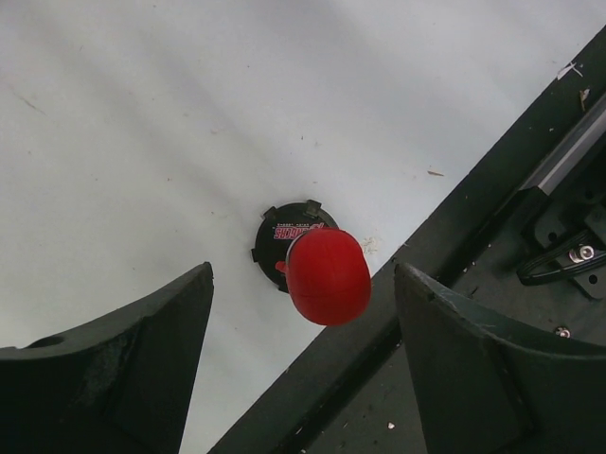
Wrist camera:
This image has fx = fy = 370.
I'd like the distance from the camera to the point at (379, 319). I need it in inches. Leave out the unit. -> 9.5
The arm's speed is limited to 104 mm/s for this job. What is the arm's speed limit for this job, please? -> 104 mm/s
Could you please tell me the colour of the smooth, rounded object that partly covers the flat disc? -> Red
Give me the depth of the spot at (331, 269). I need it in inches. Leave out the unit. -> 5.7
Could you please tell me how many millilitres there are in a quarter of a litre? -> There are 250 millilitres in a quarter of a litre.
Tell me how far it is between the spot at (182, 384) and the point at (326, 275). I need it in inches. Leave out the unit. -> 2.5
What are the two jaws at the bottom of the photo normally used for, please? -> Gripping and holding objects
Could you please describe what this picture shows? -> A smooth, rounded red object and a black disc are on a white surface with a dark edge, with two black gripper fingers reaching in from the bottom of the view.
